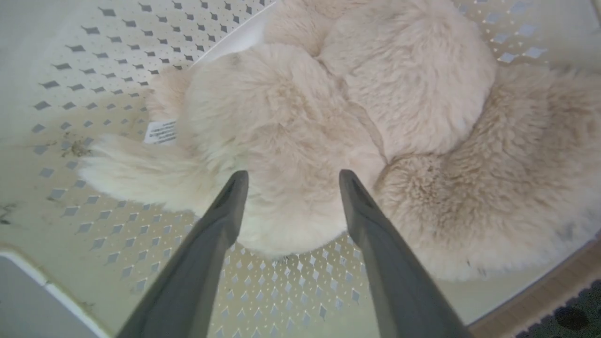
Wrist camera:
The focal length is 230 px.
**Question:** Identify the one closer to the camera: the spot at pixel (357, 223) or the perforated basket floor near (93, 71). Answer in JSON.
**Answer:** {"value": "spot at pixel (357, 223)"}

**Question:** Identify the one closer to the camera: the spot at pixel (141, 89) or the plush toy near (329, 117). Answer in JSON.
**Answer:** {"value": "plush toy near (329, 117)"}

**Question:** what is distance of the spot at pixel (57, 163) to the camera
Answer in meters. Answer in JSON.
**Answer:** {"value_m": 0.135}

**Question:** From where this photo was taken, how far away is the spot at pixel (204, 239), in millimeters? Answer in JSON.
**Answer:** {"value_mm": 71}

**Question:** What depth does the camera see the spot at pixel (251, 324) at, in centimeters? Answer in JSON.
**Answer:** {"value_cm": 17.2}

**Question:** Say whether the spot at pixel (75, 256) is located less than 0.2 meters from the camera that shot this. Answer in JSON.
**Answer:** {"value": true}

